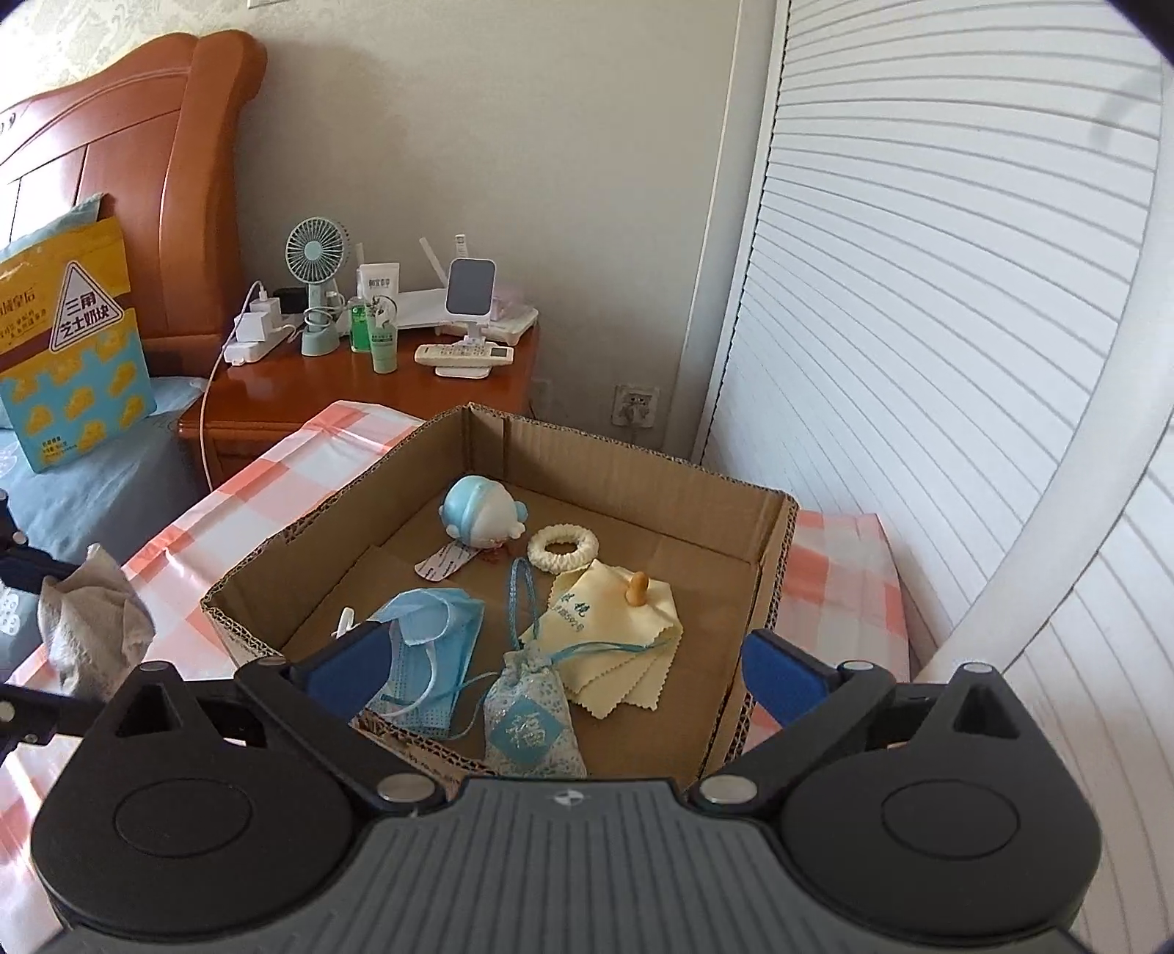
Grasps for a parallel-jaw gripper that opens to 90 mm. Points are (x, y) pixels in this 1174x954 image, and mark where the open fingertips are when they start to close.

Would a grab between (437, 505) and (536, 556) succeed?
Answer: Yes

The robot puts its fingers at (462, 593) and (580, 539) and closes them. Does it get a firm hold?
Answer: No

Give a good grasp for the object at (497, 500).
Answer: [[431, 519], [535, 534]]

